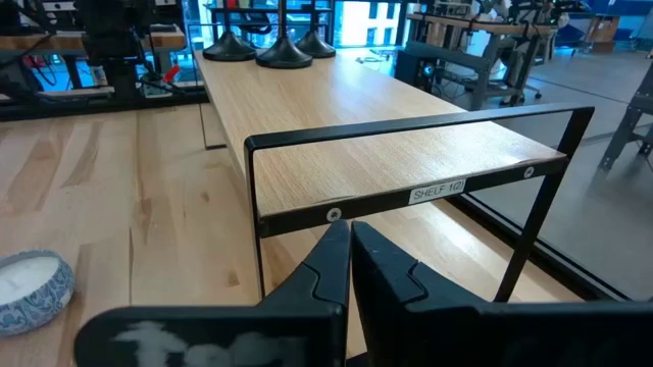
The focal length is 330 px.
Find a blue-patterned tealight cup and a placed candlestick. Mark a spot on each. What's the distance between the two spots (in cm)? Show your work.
Blue-patterned tealight cup: at (33, 301), depth: about 23.7 cm
Placed candlestick: at (284, 56), depth: about 38.3 cm
Difference in the image plane: about 28.4 cm
Depth difference = 38.3 - 23.7 = 14.6 cm
Total distance = sqrt(difference in the image plane^2 + depth difference^2) = sqrt(28.4^2 + 14.6^2) = 31.9 cm
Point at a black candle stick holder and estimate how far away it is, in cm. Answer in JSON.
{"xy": [228, 50], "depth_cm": 41.0}
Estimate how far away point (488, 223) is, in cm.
38.5
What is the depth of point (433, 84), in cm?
334.3
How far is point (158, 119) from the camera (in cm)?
61.8
